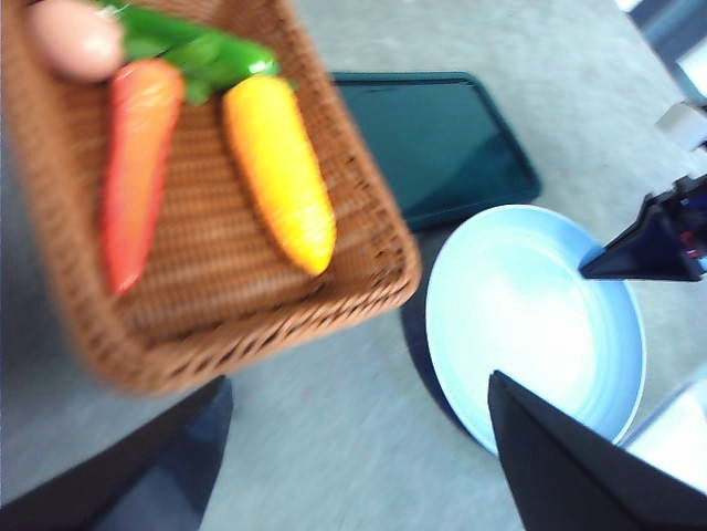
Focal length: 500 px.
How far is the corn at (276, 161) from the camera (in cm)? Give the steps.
Physical size ≈ 13.8 cm
Edge pixels: (248, 79), (315, 274)
Size in pixels = √((315 - 248)² + (274 - 79)²) = 206 px
Distance = focal length · physical size / size in pixels = 500 · 13.8 / 206 = 33.5 cm
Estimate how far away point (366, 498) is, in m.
0.31
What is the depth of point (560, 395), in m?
0.42
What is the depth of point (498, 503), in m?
0.35
